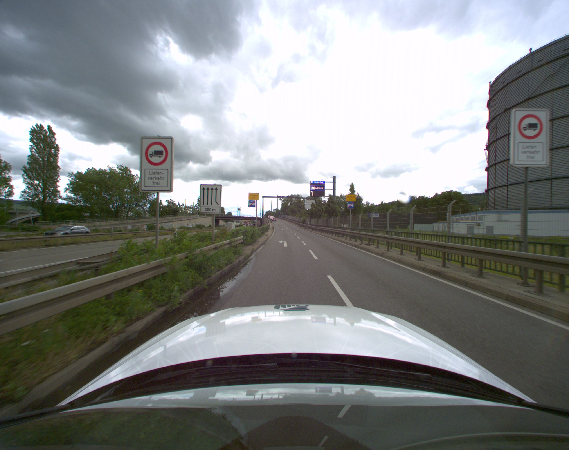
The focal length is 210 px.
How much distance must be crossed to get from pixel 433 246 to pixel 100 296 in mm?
8853

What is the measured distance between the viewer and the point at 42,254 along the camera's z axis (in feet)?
37.8

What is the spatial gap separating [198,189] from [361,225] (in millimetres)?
12845

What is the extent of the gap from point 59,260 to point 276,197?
41.7 meters

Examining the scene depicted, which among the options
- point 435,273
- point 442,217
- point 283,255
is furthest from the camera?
point 283,255

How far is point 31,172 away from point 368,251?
2433 inches

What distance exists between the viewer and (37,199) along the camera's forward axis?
136ft

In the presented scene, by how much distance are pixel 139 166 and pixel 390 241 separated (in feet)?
34.1

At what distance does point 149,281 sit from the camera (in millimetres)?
4182

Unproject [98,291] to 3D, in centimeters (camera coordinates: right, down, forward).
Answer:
(-275, 96, 307)

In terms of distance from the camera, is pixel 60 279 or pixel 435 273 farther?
pixel 435 273

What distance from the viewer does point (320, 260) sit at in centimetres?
901

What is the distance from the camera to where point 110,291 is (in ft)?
10.7

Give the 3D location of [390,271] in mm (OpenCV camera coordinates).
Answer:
(3356, 1539, 7004)

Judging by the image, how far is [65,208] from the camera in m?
52.4

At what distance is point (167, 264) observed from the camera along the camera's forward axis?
4.59 m

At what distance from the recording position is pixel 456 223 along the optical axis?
25.2 ft

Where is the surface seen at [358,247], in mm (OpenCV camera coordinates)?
(4451, 1526, 13563)

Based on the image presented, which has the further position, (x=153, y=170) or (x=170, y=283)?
(x=153, y=170)

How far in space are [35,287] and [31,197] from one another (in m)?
58.1

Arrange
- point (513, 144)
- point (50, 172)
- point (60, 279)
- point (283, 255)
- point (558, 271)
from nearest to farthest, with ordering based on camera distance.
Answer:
point (558, 271), point (60, 279), point (513, 144), point (283, 255), point (50, 172)

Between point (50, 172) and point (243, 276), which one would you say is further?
point (50, 172)

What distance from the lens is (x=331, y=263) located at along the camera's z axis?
8326mm
